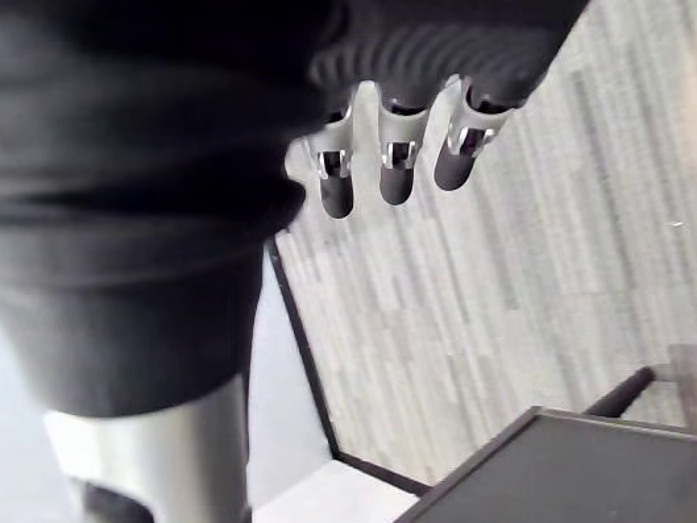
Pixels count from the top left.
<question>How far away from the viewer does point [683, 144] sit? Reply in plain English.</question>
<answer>It's about 48.4 cm away.</answer>
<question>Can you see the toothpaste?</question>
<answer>Nope</answer>
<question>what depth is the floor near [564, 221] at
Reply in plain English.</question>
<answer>It's 60.7 cm away.</answer>
